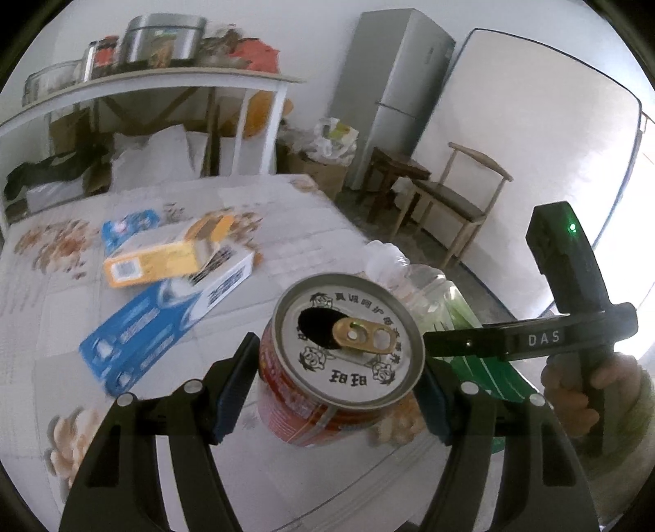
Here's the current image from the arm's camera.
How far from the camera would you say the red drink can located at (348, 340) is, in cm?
Depth: 8.8 centimetres.

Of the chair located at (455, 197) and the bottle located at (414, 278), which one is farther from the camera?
The chair.

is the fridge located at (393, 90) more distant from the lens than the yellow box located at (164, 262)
Yes.

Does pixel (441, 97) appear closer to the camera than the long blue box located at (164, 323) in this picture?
No.

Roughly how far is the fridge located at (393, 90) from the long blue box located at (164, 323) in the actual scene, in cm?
That's roughly 189.7 centimetres.

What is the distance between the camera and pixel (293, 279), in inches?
The depth is 11.9 inches.

